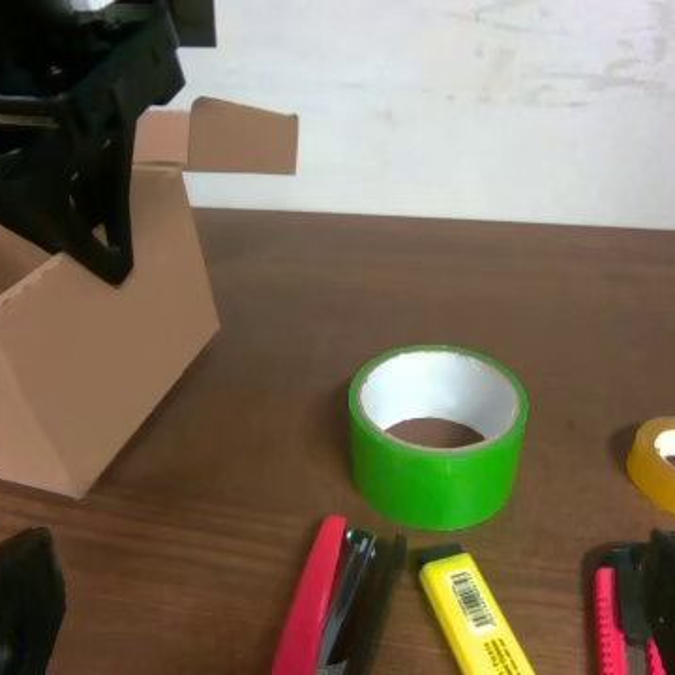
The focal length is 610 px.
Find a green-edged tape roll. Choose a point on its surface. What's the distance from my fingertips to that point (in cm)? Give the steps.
Where the fingertips would meet: pixel (355, 558), depth ≈ 9.5 cm
Green-edged tape roll: pixel (439, 488), depth ≈ 28.0 cm
Ahead = object depth - fingertip depth = 28.0 - 9.5 = 18.5 cm
Right of the fingertips ≈ 3.8 cm
Down from the fingertips ≈ 3.5 cm
Straight-line distance = √(ahead² + right² + down²) = √(18.5² + 3.8² + 3.5²) = 19.2 cm
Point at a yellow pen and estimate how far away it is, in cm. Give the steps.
Pixel: (484, 645)
Edge pixels: (445, 630), (496, 603)
Size in the image = √((496 - 445)² + (630 - 603)²) = 58 px
Actual size ≈ 2.4 cm
Distance = focal length · actual size / size in the image = 610 · 2.4 / 58 = 25.2 cm
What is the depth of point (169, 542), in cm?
29.4
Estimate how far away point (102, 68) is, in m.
0.180
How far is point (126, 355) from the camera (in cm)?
28.4
